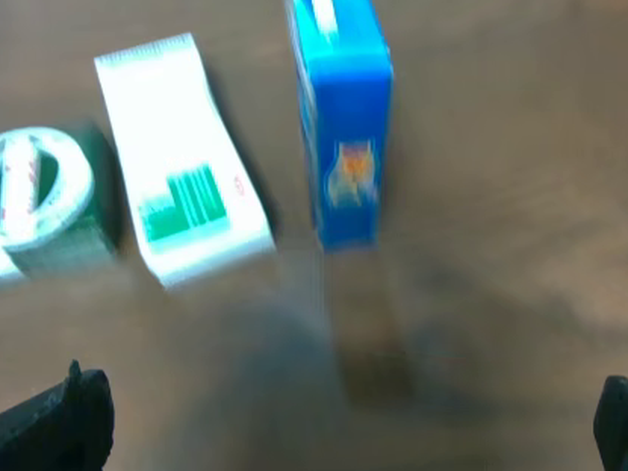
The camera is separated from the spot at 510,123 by 265 mm.
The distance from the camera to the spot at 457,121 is 266 mm.
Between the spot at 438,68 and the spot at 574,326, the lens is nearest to the spot at 574,326.
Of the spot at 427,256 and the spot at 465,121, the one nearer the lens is the spot at 427,256.
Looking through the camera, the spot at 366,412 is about 188 mm away.
